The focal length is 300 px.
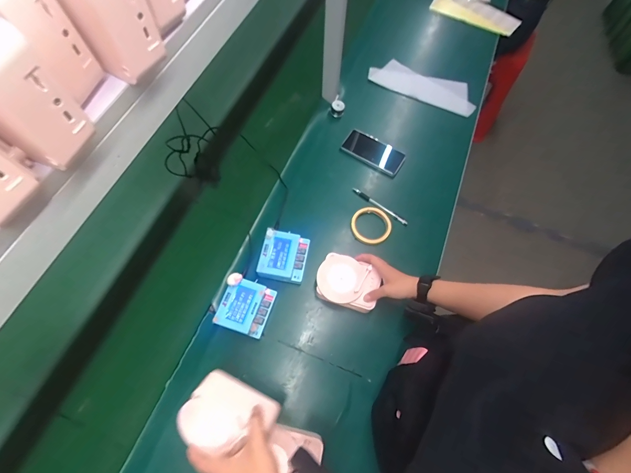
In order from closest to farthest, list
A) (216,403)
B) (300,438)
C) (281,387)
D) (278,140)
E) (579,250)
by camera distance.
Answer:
(216,403), (300,438), (281,387), (278,140), (579,250)

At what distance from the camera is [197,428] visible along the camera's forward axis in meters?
0.435

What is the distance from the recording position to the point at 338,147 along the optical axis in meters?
0.795

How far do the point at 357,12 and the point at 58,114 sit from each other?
122.6 centimetres

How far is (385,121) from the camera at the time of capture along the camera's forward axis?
88.3 cm

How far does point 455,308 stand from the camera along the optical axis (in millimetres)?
515

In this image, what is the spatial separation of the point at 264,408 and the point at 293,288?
0.291 meters

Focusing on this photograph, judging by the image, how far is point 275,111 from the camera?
98.8 centimetres

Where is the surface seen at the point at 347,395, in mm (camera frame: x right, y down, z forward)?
(64, 316, 589)

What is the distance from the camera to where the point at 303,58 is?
0.808 metres

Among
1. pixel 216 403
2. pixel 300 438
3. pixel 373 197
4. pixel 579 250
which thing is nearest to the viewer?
pixel 216 403

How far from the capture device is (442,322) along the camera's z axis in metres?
0.519

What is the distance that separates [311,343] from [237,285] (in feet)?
0.638

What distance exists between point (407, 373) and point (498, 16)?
48.08 inches

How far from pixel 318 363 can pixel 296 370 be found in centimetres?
4.6

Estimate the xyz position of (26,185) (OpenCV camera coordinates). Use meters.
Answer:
(-0.210, -0.037, 0.218)

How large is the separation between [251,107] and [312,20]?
0.366 meters

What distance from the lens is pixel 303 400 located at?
1.911ft

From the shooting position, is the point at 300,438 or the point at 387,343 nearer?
the point at 300,438

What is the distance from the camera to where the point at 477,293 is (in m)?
0.490

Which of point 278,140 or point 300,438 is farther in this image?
point 278,140

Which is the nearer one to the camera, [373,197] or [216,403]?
[216,403]

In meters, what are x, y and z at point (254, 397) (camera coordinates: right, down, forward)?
(-0.093, 0.247, 0.453)
